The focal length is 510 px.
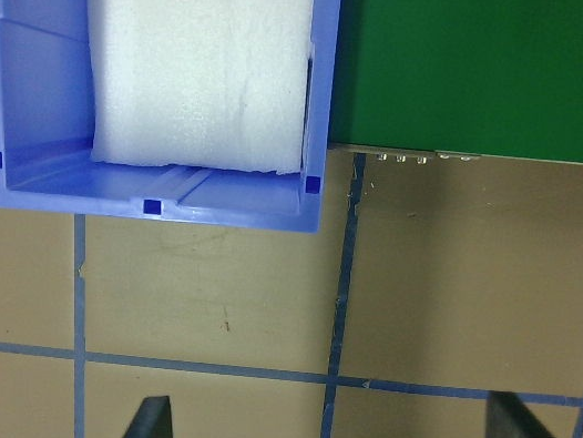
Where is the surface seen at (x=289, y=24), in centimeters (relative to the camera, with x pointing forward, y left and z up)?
(38.3, 0.1, 14.4)

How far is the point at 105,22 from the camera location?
0.385 metres

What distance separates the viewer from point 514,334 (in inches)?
18.54

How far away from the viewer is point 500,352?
0.475 meters

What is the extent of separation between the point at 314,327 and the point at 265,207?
0.624 feet

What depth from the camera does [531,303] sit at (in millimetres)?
464

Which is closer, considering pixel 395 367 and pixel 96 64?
pixel 96 64

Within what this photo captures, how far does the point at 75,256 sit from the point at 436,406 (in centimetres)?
36.3

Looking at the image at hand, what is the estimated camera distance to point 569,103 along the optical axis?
13.92 inches

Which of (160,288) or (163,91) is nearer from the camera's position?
(163,91)

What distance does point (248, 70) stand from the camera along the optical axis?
1.280 feet

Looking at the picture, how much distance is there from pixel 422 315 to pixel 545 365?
12.6 cm

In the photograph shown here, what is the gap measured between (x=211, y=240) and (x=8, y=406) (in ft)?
0.878

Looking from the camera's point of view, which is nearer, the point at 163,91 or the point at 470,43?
the point at 470,43

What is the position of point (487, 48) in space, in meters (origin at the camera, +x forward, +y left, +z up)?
(0.348, -0.132, 0.115)

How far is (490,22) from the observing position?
34.5cm

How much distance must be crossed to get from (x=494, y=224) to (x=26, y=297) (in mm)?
428

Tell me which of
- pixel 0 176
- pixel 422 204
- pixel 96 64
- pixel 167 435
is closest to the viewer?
pixel 167 435

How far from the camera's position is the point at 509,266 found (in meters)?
0.456

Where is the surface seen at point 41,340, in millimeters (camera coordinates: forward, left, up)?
(481, 236, -115)

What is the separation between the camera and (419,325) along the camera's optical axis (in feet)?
1.544

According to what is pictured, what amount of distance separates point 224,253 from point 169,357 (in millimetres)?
117

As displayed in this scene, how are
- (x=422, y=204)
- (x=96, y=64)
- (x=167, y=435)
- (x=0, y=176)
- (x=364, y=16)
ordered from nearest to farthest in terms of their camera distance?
(x=167, y=435)
(x=0, y=176)
(x=364, y=16)
(x=96, y=64)
(x=422, y=204)
